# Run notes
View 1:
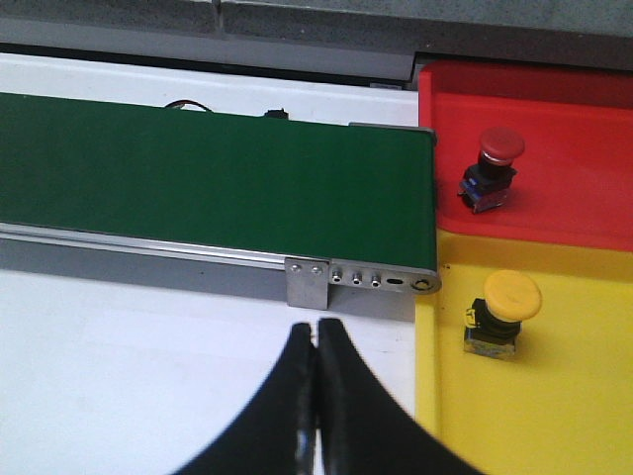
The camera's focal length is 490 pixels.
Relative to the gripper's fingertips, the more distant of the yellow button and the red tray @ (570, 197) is the red tray.
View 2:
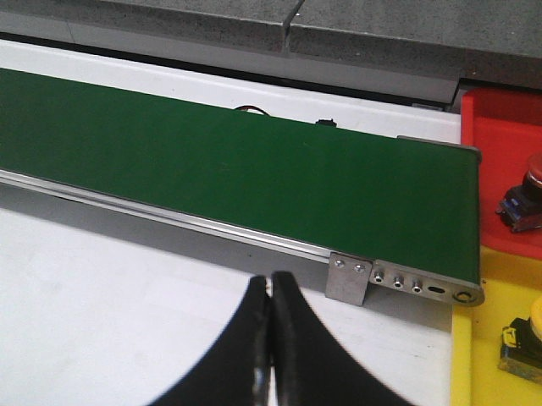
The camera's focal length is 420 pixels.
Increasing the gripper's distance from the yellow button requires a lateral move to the left.
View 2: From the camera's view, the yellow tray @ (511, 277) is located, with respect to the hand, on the right.
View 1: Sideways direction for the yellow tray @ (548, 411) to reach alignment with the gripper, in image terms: left.
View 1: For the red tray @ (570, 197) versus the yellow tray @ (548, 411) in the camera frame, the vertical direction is up.
